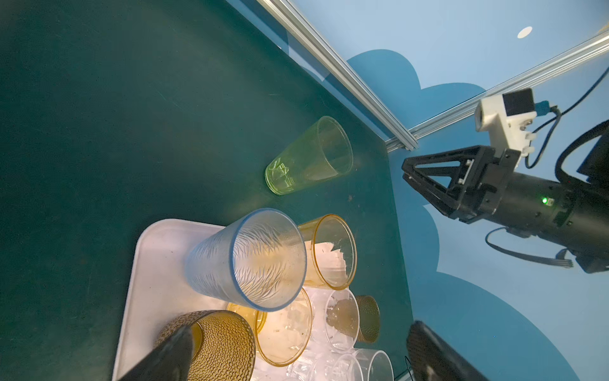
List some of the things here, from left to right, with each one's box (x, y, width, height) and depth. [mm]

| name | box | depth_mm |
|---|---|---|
| white tray | [112, 219, 115, 162] | 236 |
| brown textured cup | [155, 310, 101, 71] | 228 |
| clear plastic cup | [185, 208, 122, 104] | 213 |
| green plastic cup | [265, 116, 88, 79] | 298 |
| clear plastic cup | [298, 214, 59, 76] | 264 |
| clear plastic cup | [306, 288, 53, 65] | 359 |
| clear plastic cup | [353, 349, 41, 32] | 365 |
| brown textured cup | [356, 295, 24, 49] | 384 |

